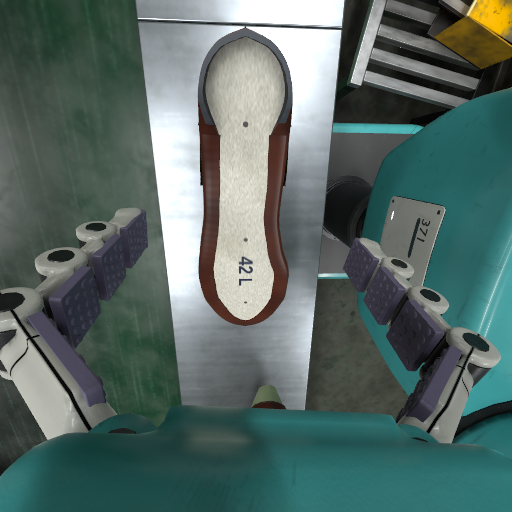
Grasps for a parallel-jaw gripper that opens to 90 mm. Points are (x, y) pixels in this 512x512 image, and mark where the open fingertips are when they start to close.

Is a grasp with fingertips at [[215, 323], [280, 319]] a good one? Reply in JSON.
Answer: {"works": false, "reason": "slips"}

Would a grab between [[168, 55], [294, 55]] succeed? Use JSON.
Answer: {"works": false, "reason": "off_balance"}

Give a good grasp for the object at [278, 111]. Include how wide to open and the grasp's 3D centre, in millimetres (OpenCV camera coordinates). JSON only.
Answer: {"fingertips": [[197, 231], [285, 230]], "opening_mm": 90, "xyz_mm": [-15, -26, 268]}

